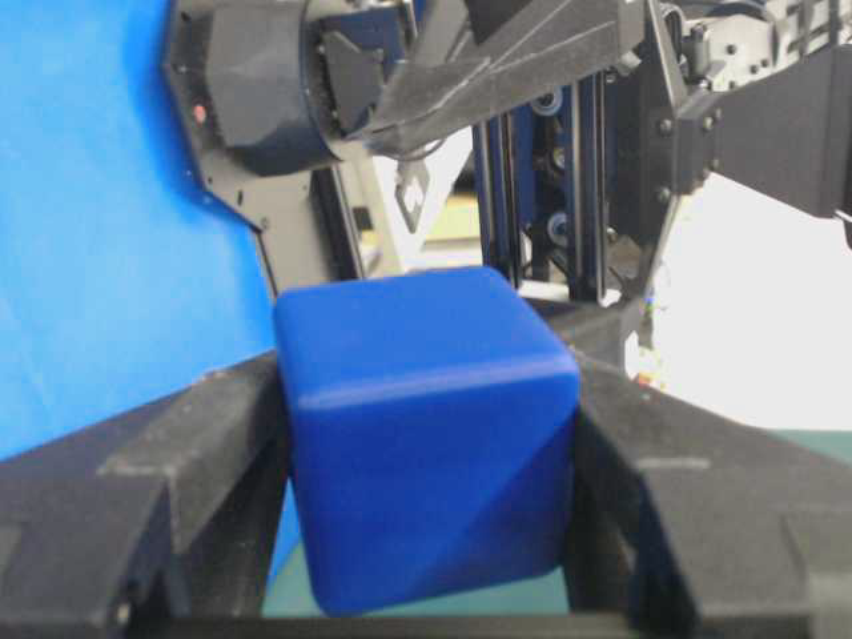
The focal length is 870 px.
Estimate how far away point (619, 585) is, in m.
0.115
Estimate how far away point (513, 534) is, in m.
0.118
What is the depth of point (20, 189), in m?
0.456
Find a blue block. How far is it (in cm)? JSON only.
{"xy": [430, 389], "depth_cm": 10.5}
